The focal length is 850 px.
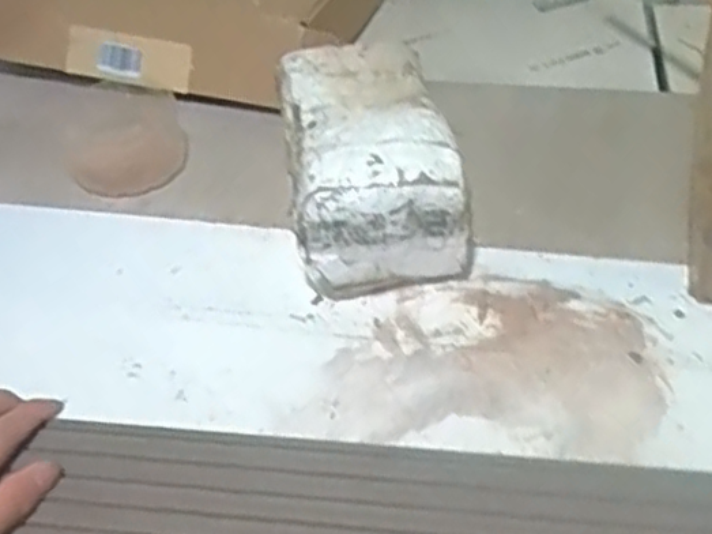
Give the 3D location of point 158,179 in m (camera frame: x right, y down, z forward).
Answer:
(-0.182, -0.081, 0.798)

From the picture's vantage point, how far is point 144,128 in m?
0.831

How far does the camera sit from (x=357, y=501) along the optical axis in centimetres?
43.5

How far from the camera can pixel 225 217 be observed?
2.428 feet

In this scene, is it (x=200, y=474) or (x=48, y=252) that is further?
(x=48, y=252)

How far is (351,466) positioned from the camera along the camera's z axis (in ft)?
1.485

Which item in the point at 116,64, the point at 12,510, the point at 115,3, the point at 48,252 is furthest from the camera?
the point at 115,3

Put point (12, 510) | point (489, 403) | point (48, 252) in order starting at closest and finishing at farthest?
point (12, 510) → point (489, 403) → point (48, 252)

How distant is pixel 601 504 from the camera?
1.384 ft

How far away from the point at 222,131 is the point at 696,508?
566mm

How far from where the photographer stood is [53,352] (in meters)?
0.645

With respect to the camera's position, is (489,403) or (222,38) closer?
(489,403)

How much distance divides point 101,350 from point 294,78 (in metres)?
0.268

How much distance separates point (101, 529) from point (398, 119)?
352mm

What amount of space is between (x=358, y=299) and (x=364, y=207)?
0.089 m

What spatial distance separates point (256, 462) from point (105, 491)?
0.260ft

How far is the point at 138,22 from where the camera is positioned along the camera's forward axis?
110.3 centimetres

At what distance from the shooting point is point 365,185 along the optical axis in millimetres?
585

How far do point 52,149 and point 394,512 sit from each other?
0.607m

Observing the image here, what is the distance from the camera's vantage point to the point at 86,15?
107.5 cm

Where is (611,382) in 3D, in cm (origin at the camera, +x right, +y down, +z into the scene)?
(17.3, 7.8, 57.2)

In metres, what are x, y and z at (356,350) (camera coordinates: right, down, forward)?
(0.000, 0.059, 0.607)
